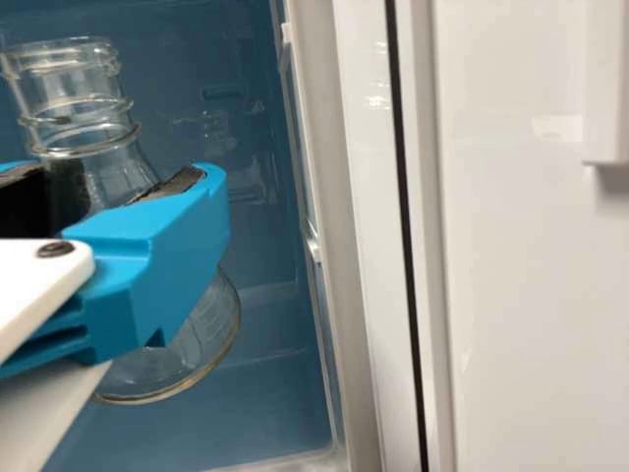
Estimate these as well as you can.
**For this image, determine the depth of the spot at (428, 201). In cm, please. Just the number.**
13.2

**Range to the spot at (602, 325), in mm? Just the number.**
97

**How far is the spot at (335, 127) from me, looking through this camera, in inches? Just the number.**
6.6

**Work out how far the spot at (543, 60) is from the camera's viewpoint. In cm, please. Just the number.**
9.5

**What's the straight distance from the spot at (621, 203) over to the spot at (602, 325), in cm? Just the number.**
2.9

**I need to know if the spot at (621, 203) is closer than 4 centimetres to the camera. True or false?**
False

